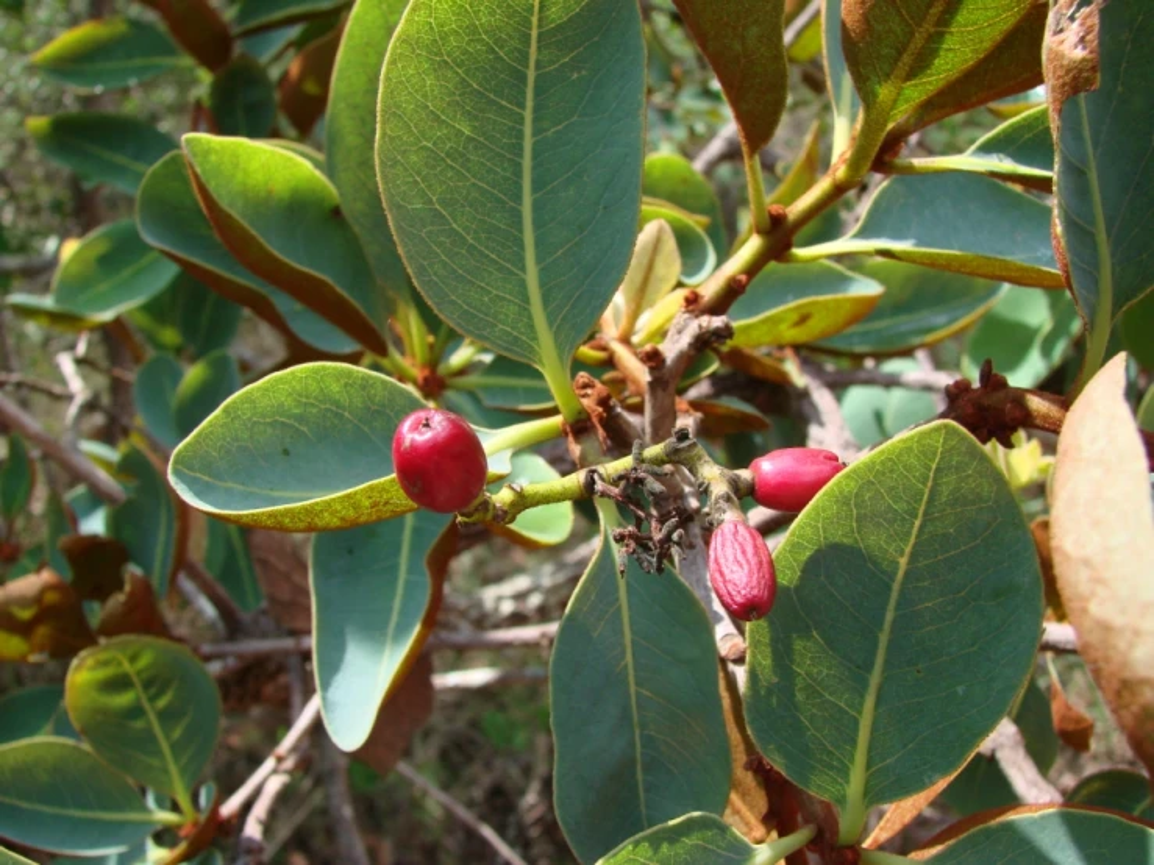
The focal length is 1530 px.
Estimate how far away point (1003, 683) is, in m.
0.224
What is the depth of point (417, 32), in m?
0.234
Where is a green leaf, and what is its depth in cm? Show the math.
Position in the image: (889, 619)
Edge pixels: (842, 840), (967, 434)
Apparent size = sqrt((967 - 842)^2 + (840 - 434)^2) = 425 px
Actual size: about 6.3 cm
Distance from the camera = focal length * actual size / apparent size = 1530 * 6.3 / 425 = 22.7 cm
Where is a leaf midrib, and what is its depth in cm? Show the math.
Position in the image: (878, 673)
Edge pixels: (844, 842), (940, 436)
Apparent size = sqrt((940 - 844)^2 + (842 - 436)^2) = 417 px
Actual size: about 6.6 cm
Distance from the camera = focal length * actual size / apparent size = 1530 * 6.6 / 417 = 24.2 cm
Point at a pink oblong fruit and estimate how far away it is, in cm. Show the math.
Position in the image: (439, 461)
Edge pixels: (413, 412), (464, 508)
Apparent size = sqrt((464 - 413)^2 + (508 - 412)^2) = 109 px
Actual size: about 1.5 cm
Distance from the camera = focal length * actual size / apparent size = 1530 * 1.5 / 109 = 21.1 cm
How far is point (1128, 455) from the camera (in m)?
0.182
